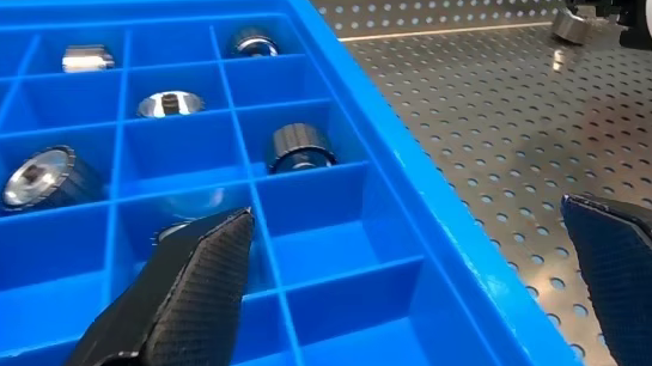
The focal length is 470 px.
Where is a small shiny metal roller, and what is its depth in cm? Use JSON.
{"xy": [162, 104], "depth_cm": 24.6}
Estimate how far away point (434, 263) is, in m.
0.160
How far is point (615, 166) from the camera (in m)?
0.310
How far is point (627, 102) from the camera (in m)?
0.387
